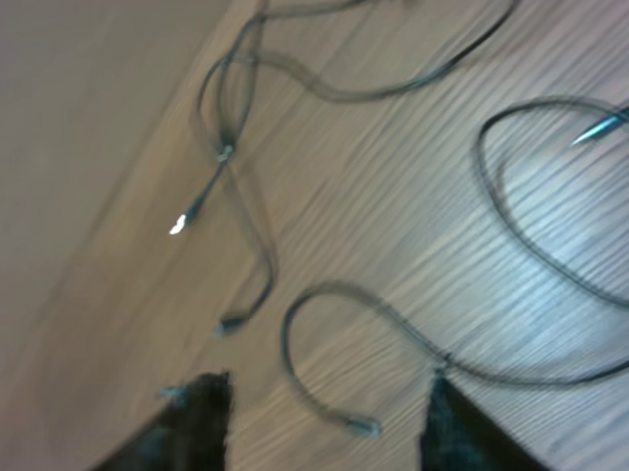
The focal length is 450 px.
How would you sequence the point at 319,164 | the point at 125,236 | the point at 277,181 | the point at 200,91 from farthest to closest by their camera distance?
the point at 125,236
the point at 200,91
the point at 277,181
the point at 319,164

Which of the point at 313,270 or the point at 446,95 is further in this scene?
the point at 313,270

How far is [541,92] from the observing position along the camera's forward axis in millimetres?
316

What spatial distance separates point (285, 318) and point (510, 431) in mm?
230

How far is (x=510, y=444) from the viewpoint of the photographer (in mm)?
64

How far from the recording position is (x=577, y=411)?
301 millimetres

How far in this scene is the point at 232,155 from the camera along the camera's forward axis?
1.671 ft

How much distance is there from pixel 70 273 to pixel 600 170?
2.438 ft

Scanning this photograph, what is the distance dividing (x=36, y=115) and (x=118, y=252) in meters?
0.213

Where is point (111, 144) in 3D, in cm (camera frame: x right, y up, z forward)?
(-26.5, 12.0, 59.2)

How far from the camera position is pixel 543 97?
316mm

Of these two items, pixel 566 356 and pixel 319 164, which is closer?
pixel 566 356

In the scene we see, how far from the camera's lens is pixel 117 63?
1.677 feet

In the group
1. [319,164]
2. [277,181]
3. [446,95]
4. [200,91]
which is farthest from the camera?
[200,91]

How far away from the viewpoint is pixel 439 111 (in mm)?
363

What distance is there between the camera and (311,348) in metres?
0.440

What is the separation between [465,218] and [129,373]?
1.683ft

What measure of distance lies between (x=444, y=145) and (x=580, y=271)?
0.140 metres

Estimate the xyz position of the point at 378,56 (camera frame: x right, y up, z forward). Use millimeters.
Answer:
(59, 161, 398)

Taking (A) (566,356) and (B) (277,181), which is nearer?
(A) (566,356)

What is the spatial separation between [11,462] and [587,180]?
106.0 centimetres

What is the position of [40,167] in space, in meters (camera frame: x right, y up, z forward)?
(-0.343, 0.085, 0.568)

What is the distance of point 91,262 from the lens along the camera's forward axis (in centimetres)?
69.5
